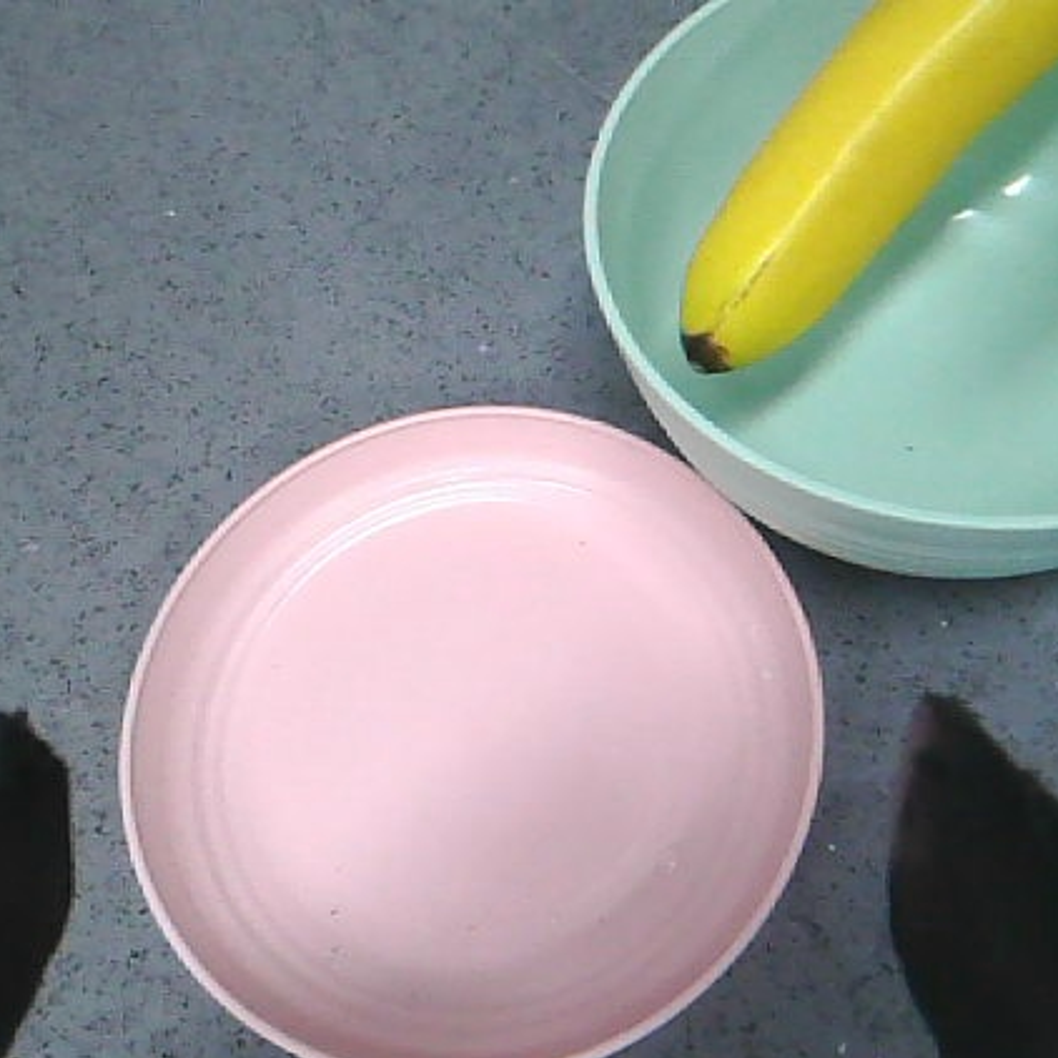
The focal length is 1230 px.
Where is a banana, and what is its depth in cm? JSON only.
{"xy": [921, 73], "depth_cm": 29.6}
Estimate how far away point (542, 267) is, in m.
0.445
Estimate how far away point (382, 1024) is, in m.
0.318
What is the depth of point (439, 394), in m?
0.425
